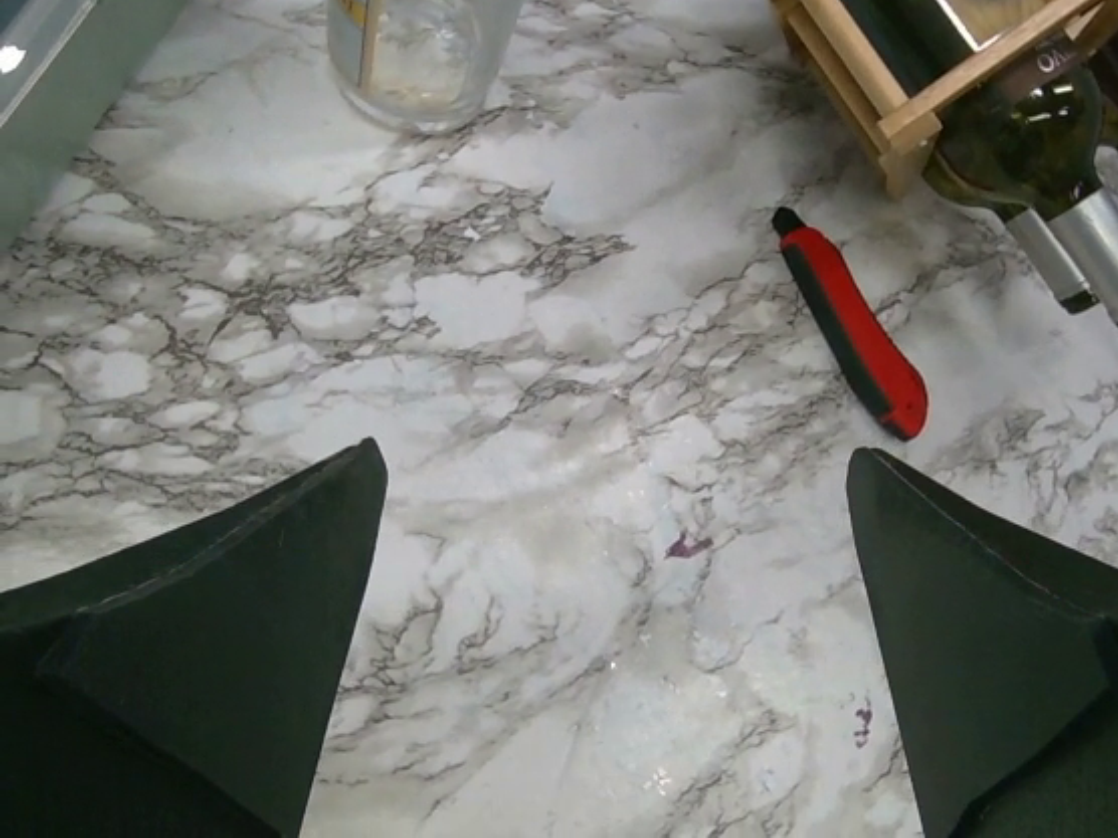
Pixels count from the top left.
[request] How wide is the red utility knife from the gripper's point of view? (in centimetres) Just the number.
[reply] 3.2
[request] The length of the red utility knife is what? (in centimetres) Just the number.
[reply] 15.8
